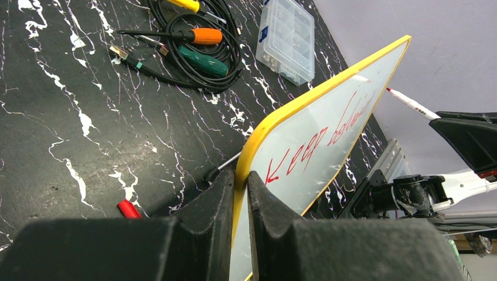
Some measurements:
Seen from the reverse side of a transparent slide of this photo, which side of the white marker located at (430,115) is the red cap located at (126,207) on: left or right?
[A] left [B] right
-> [B] right
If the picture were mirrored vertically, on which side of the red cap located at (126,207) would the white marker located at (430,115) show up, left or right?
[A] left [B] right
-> [B] right
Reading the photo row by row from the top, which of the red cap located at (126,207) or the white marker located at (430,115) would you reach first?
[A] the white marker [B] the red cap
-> [A] the white marker
